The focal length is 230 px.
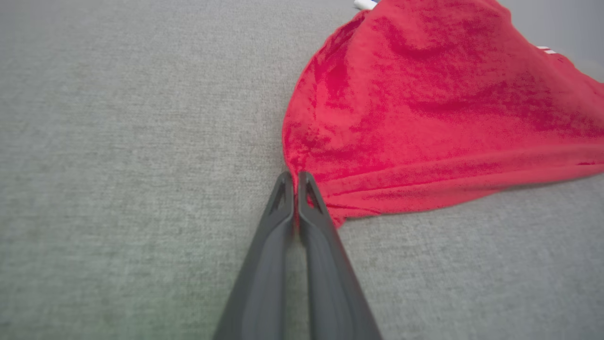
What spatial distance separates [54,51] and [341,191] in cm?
20.2

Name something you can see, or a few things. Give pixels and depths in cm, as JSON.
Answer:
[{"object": "red cloth", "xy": [424, 95], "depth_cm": 15.5}]

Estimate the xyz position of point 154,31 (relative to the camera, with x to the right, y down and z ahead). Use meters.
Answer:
(-0.112, -0.098, 0.171)

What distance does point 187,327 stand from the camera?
72 mm

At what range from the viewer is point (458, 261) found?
100 millimetres

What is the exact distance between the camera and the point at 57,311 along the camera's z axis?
68 millimetres

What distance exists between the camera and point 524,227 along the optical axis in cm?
11.5

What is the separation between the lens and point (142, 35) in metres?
0.166

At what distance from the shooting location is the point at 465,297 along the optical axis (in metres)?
0.092

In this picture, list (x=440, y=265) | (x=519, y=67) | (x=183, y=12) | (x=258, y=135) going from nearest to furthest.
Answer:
(x=440, y=265) < (x=258, y=135) < (x=519, y=67) < (x=183, y=12)

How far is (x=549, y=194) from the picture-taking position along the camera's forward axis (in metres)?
0.131

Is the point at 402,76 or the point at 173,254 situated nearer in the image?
the point at 173,254

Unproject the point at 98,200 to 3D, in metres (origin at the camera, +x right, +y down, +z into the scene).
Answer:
(-0.081, 0.015, 0.089)

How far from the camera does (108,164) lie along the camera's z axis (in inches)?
3.88

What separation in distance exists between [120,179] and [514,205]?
0.194m

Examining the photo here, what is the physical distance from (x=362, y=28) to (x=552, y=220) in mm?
167

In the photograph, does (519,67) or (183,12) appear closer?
(519,67)

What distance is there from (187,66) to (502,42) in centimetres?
21.3
